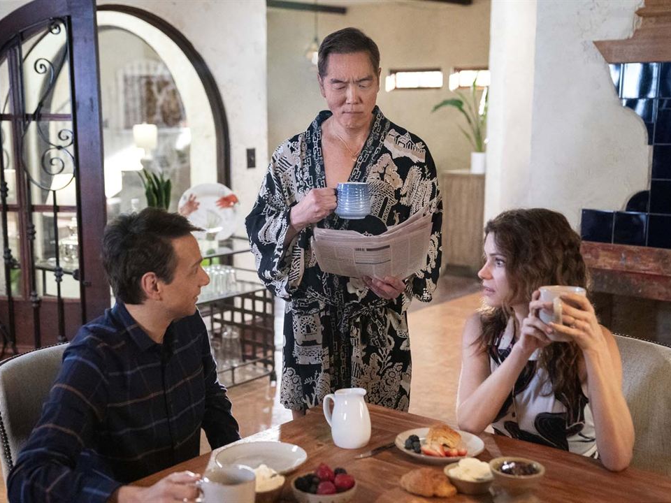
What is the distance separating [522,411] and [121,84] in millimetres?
7990

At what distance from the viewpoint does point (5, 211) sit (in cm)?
350

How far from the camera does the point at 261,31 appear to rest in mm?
4726

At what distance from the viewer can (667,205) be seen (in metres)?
3.11

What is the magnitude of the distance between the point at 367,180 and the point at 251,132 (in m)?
2.76

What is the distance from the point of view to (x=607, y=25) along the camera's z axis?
3177mm

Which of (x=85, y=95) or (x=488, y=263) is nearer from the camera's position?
(x=488, y=263)

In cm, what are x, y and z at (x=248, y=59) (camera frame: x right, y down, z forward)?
(-48, -107, 467)

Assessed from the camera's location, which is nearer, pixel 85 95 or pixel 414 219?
pixel 414 219

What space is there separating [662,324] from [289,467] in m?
2.18

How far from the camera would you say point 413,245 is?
2.02 metres

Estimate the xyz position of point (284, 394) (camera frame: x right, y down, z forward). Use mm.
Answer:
(-131, 369, 2168)

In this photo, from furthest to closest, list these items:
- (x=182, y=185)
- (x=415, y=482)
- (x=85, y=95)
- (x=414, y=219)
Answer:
(x=182, y=185), (x=85, y=95), (x=414, y=219), (x=415, y=482)

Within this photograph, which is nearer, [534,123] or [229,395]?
[534,123]

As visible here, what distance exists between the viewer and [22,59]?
3402mm

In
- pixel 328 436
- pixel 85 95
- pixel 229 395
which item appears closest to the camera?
pixel 328 436

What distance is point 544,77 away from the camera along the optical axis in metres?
3.37

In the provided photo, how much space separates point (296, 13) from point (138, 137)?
444 centimetres

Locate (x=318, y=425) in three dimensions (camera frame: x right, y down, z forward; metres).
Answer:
(-0.03, 0.35, 1.71)

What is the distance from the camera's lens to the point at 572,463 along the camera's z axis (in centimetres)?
152

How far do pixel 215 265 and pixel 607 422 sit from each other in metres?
2.82

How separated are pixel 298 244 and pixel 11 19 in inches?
76.2

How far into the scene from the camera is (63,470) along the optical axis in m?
1.36
